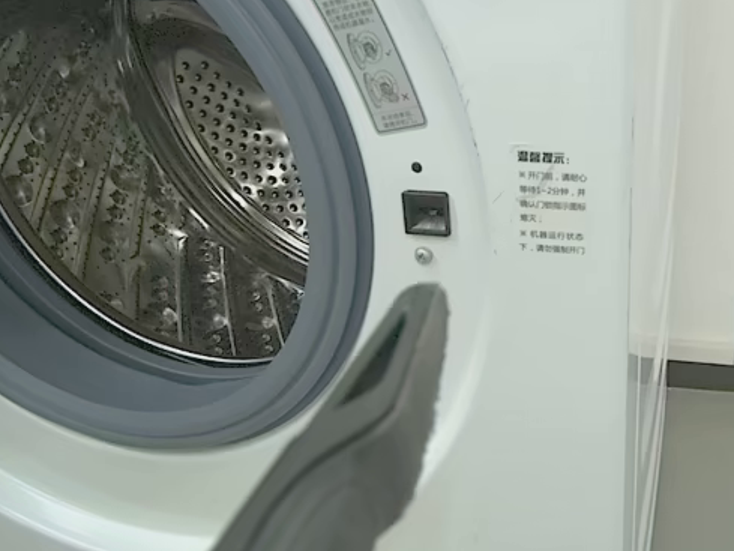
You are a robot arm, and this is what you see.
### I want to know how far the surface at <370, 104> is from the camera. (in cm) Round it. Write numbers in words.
thirty-five centimetres

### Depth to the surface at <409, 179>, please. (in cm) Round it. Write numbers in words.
thirty-six centimetres

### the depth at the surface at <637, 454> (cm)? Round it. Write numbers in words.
thirty-nine centimetres

